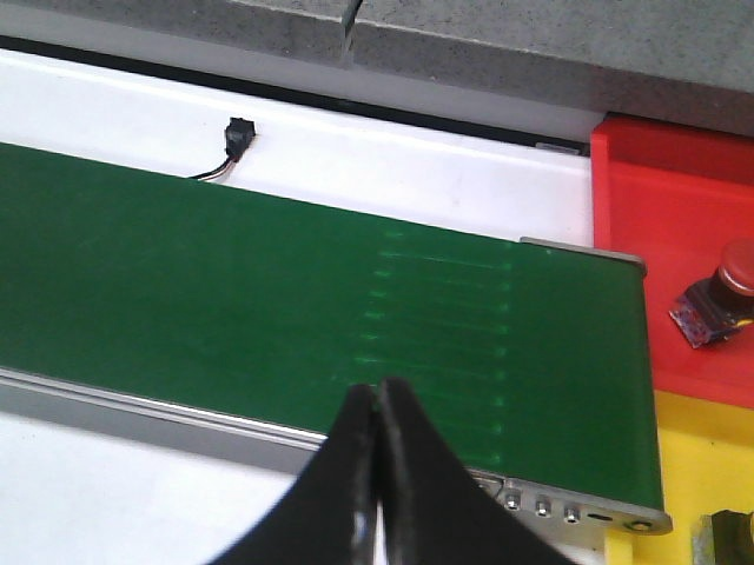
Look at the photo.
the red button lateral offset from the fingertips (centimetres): right 22
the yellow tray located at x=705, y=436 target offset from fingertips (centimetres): right 20, down 16 and forward 21
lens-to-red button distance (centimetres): 36
